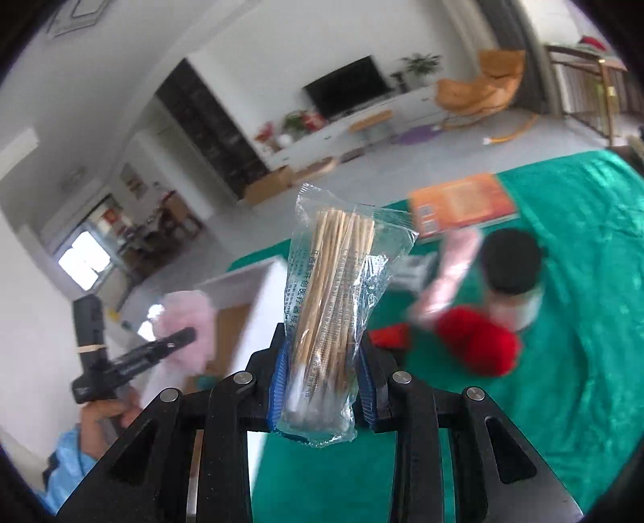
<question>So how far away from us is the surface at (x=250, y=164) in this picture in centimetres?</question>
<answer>314</answer>
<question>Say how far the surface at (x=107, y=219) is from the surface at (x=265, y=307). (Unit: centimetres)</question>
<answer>547</answer>
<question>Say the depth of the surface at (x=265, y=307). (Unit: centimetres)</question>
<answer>45</answer>
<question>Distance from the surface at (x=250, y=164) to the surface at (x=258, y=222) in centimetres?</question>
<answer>106</answer>
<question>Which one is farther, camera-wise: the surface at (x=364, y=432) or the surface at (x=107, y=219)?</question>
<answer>surface at (x=107, y=219)</answer>
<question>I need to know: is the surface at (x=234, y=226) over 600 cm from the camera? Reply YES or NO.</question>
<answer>NO</answer>
